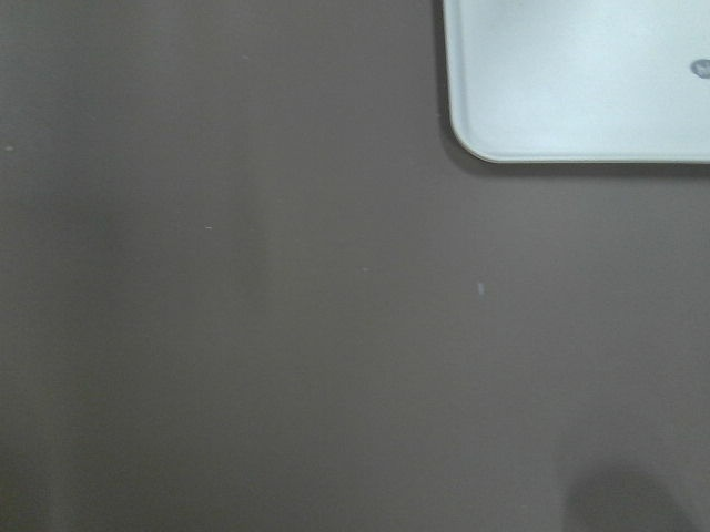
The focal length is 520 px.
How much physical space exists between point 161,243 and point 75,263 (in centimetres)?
5.9

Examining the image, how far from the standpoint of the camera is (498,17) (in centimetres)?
39.3

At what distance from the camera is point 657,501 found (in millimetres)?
336

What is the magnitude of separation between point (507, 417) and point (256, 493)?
0.562ft

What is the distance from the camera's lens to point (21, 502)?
328 mm

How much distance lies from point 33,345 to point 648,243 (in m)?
0.43

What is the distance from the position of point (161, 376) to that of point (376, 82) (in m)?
0.26

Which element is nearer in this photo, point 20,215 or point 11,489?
point 11,489

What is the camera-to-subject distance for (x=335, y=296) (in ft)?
1.17

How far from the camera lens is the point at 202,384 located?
13.52 inches

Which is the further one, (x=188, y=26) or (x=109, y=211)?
(x=188, y=26)

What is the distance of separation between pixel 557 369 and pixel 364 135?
0.21 metres

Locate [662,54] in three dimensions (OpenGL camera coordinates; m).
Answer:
(0.235, 0.164, -0.392)

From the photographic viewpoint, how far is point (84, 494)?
330 millimetres

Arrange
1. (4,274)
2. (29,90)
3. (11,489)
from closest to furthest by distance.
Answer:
(11,489), (4,274), (29,90)

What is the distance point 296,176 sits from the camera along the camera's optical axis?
370 mm

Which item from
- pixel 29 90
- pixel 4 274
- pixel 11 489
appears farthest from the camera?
pixel 29 90

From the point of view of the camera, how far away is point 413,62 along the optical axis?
15.25 inches

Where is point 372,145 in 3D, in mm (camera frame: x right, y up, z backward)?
(12, 90, -375)

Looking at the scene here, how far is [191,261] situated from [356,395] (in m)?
0.15

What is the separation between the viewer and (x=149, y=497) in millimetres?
330

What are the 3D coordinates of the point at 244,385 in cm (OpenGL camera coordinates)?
(-7.4, -7.7, -34.4)
